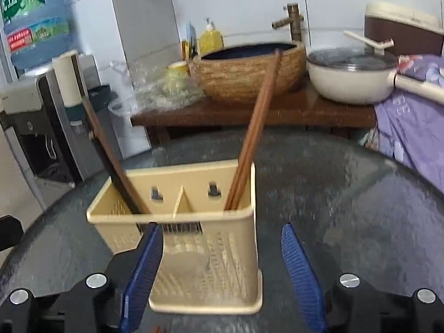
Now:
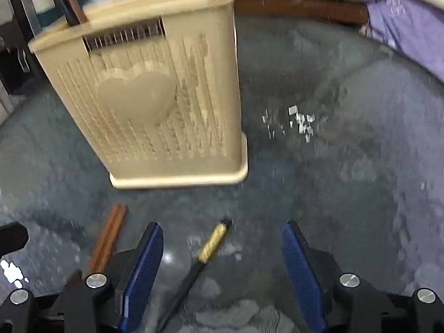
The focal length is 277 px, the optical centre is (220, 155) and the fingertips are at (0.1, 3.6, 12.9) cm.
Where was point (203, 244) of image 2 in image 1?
out of view
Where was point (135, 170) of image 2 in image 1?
[171, 300]
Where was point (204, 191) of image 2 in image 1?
[228, 318]
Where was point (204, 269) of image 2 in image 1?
out of view
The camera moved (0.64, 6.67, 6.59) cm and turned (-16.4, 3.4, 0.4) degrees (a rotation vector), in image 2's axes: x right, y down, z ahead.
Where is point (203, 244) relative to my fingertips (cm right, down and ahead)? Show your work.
Same point in image 1: out of view, so can't triangulate
Estimated depth ≈ 20.7 cm
Right of the camera ≈ -1.4 cm
Down from the camera ≈ 6.9 cm
From the fingertips = (right, down, depth) − fingertips = (-1.4, 6.9, 20.7) − (0.1, 3.6, 12.9) = (-1.5, 3.3, 7.8) cm
Between the fingers? no
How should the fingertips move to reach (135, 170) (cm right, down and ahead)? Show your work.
Same point in image 1: (171, 300)
Lens distortion: too large to triangulate
Estimated depth ≈ 24.4 cm
Right of the camera ≈ -7.8 cm
Down from the camera ≈ 1.4 cm
From the fingertips = (right, down, depth) − fingertips = (-7.8, 1.4, 24.4) − (0.1, 3.6, 12.9) = (-7.9, -2.2, 11.5) cm
Between the fingers? no
